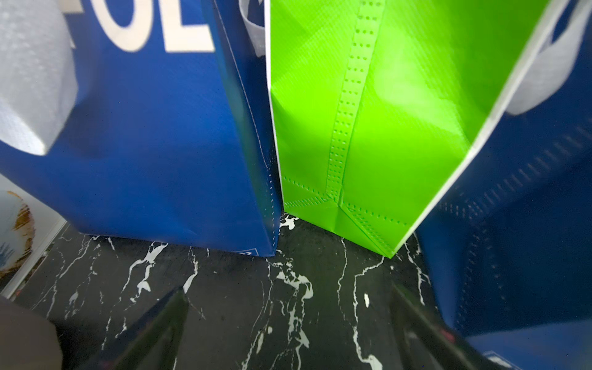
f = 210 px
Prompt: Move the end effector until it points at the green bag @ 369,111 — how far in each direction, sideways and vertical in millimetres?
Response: Right 35 millimeters; up 72 millimeters

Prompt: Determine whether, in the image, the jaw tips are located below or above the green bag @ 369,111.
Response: Below

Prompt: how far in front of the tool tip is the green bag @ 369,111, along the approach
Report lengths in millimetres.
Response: About 31 millimeters

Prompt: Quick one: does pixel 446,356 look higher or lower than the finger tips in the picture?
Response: Lower

